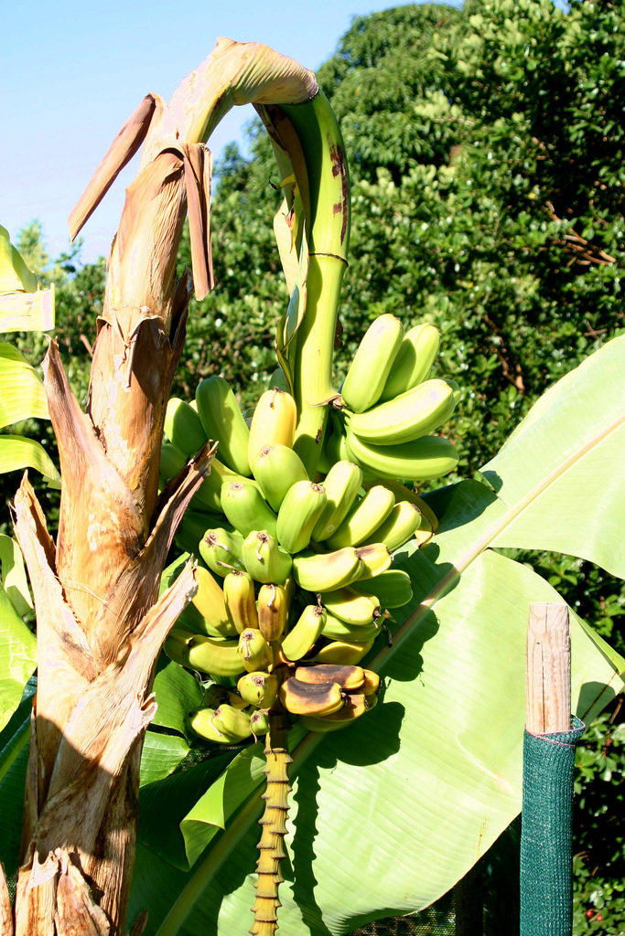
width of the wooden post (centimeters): 5
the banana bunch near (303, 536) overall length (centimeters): 56
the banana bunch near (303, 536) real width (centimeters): 32
